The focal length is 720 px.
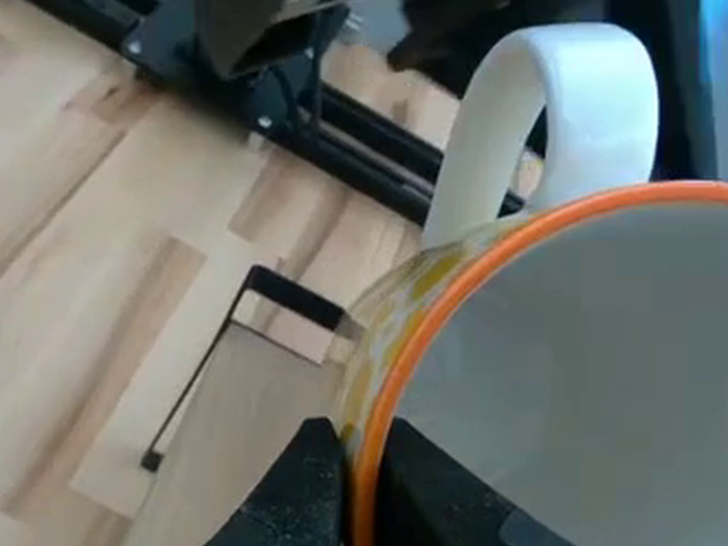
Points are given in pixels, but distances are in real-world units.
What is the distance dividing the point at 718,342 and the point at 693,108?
94mm

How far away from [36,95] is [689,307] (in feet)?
1.530

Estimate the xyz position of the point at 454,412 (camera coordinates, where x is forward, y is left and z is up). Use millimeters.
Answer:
(145, -18, -29)

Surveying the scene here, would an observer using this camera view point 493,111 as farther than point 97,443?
No

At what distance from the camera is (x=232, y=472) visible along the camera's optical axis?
22.7 cm

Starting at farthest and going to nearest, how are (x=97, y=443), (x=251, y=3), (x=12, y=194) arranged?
(x=12, y=194)
(x=97, y=443)
(x=251, y=3)

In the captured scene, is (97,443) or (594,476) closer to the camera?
(594,476)

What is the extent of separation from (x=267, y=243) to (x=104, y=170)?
11.9 cm

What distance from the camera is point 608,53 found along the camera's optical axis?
0.116 meters

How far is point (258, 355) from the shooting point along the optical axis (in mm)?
258

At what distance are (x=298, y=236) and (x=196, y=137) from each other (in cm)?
10.6

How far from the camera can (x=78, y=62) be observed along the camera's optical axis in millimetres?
513

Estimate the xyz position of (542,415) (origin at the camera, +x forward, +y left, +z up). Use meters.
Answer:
(0.146, -0.036, -0.029)

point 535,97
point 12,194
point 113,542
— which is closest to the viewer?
point 535,97

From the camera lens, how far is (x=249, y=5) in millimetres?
147

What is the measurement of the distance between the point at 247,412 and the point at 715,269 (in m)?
0.165

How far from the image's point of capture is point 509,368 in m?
0.144

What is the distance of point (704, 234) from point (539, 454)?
0.057m

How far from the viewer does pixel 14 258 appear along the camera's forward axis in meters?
0.397

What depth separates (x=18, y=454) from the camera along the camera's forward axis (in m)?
0.335

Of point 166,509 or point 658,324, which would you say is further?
point 166,509

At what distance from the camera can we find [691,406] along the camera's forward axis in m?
0.134

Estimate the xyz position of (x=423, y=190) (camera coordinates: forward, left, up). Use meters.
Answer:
(0.583, -0.045, 0.065)
